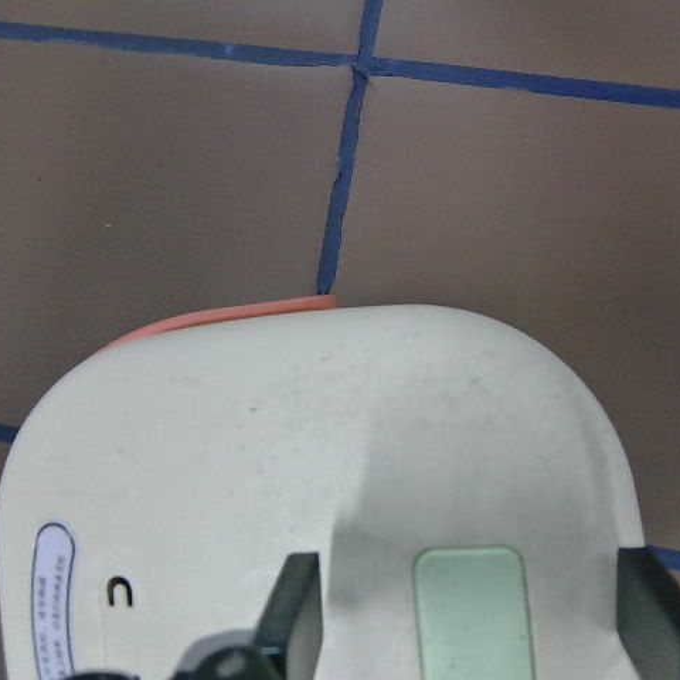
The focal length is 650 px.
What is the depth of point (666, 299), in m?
0.344
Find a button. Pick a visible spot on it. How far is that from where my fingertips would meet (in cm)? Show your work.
Where the fingertips would meet: at (468, 581), depth ~ 16.0 cm
Button: at (472, 609), depth ~ 16.8 cm
Ahead = object depth - fingertip depth = 16.8 - 16.0 = 0.8 cm
Right of the fingertips ~ 0.2 cm
Down from the fingertips ~ 1.1 cm
Total distance = sqrt(ahead**2 + right**2 + down**2) = sqrt(0.8**2 + 0.2**2 + 1.1**2) = 1.4 cm
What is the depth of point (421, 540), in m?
0.172
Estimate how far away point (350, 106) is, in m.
0.366
